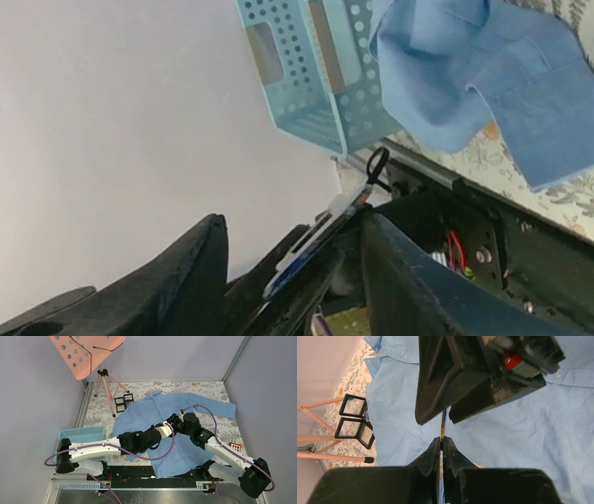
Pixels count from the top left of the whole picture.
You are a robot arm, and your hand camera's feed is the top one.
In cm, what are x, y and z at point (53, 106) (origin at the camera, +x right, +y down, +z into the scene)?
(-30.6, -7.7, 69.8)

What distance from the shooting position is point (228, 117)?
0.78 m

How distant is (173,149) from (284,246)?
2.046 ft

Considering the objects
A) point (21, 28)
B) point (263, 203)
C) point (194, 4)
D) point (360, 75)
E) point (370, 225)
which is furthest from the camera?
point (263, 203)

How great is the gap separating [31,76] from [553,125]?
60.6 cm

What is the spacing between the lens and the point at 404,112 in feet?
1.30

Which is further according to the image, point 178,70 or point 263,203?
point 263,203

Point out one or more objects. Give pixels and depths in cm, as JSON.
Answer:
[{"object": "brooch", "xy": [319, 235], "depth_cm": 16.5}]

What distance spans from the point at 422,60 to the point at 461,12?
0.139ft

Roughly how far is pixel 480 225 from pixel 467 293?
40.5 centimetres

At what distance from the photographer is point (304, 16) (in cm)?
74.5

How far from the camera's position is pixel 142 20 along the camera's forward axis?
0.70 m

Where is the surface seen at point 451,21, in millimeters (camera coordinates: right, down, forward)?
(102, -97, 365)

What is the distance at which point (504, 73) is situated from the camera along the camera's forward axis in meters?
0.31

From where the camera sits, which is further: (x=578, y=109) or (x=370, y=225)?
(x=578, y=109)

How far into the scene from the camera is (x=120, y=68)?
0.71m

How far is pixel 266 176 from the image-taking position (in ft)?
2.70

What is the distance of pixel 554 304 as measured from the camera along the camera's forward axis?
42.0 centimetres
